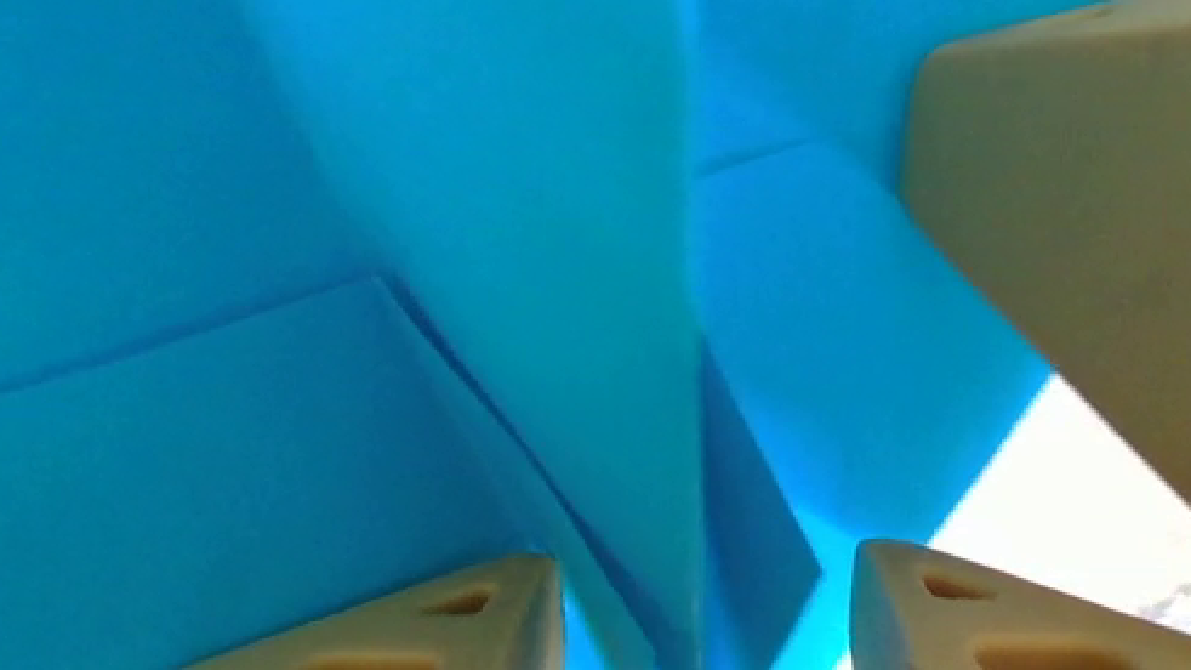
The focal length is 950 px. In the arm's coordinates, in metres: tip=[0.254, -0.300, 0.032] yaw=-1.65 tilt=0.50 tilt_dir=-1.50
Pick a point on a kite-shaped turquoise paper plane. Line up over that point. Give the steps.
Kite-shaped turquoise paper plane: pixel (282, 151)
Spot straight below the gripper: (699, 587)
Offset right in the image: about -0.031 m
Offset up in the image: about 0.046 m
Image right, in the arm's axes = (cos(yaw), sin(yaw)) = (cos(-1.65), sin(-1.65)) = (-0.079, -0.997)
Image up, in the arm's axes = (-sin(yaw), cos(yaw)) = (0.997, -0.079)
Move = offset right * image right + offset up * image up = -0.031 * (-0.079, -0.997) + 0.046 * (0.997, -0.079) = (0.048, 0.027) m
New position = tip + move = (0.254, -0.300) + (0.048, 0.027) = (0.302, -0.273) m
Length of the move = sqrt(0.048^2 + 0.027^2) = 0.055 m
Already lined up (within 0.02 m)? 0.055 >= 0.02, so no
